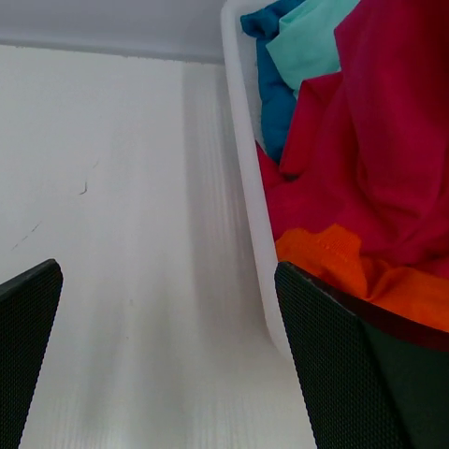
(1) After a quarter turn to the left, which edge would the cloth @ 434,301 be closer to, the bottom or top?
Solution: Top.
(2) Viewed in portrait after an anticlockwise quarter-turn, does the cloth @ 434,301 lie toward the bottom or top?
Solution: Top.
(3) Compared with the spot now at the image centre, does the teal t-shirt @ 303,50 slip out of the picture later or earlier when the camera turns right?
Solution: Later.
